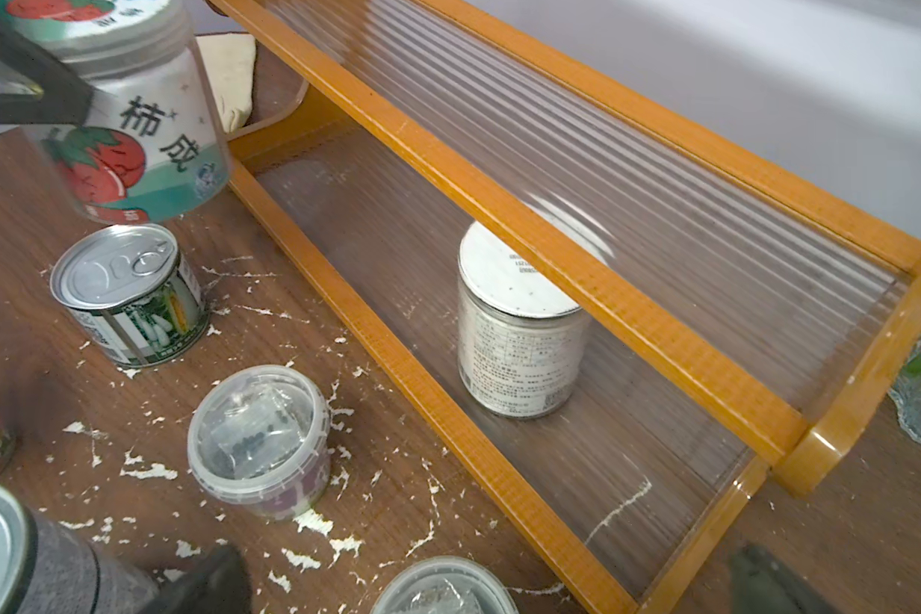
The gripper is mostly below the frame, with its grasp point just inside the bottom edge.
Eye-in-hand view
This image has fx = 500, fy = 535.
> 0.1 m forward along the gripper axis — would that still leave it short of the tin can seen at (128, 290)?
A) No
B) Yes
B
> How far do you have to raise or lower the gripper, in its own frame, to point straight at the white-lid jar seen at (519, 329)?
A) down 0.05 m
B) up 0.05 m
A
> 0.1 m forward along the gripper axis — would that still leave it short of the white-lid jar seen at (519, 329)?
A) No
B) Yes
B
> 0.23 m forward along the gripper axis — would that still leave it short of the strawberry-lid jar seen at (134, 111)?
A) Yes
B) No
B
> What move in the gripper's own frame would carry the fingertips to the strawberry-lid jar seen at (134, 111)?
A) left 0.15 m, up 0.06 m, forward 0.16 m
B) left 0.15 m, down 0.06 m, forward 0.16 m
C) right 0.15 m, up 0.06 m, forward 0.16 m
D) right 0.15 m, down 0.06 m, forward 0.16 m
A
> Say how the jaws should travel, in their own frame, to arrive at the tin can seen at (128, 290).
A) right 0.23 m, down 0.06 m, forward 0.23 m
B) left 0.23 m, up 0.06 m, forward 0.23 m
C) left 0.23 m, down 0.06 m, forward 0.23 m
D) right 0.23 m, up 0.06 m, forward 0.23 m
C
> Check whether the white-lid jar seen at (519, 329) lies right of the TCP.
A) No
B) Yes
B
